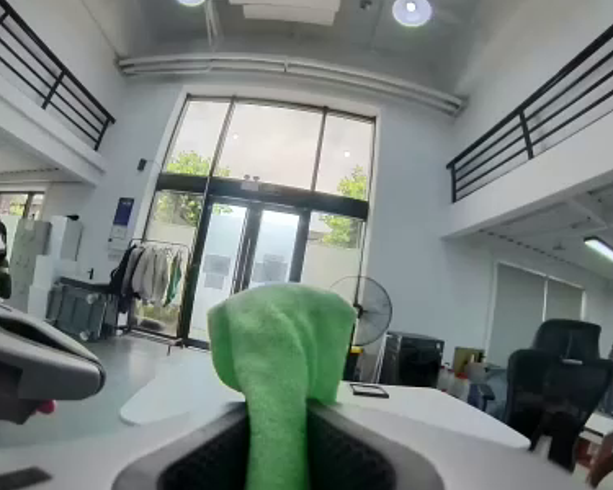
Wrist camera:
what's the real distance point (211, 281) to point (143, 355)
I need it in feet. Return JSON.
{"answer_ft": 4.8}
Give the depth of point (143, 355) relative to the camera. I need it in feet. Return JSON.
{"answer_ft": 8.5}
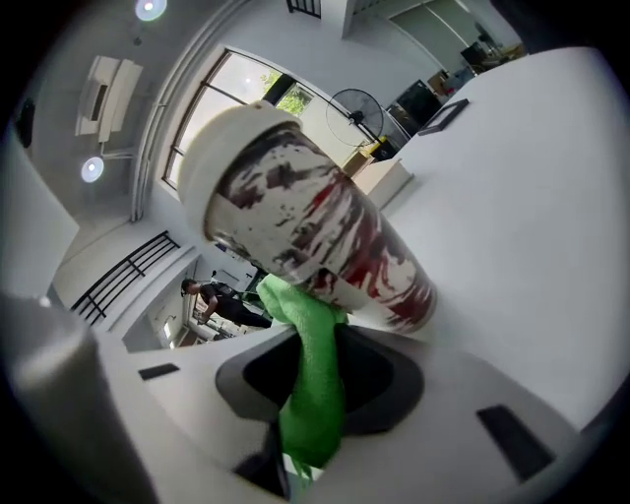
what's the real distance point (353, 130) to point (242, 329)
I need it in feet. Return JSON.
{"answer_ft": 20.1}
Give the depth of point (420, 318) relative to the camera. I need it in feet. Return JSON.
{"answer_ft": 0.4}
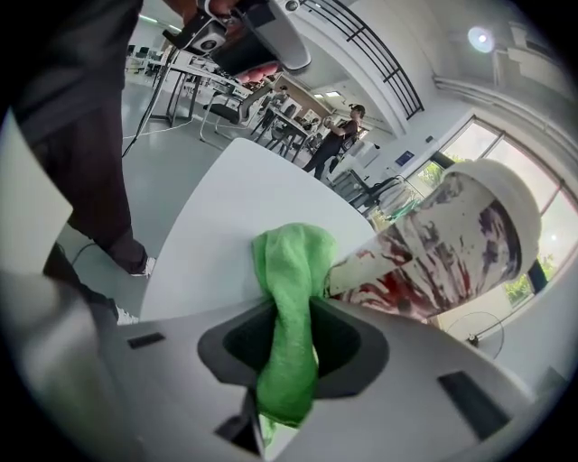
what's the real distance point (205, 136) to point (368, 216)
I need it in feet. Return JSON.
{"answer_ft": 13.5}
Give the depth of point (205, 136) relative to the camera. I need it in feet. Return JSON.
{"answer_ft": 5.5}
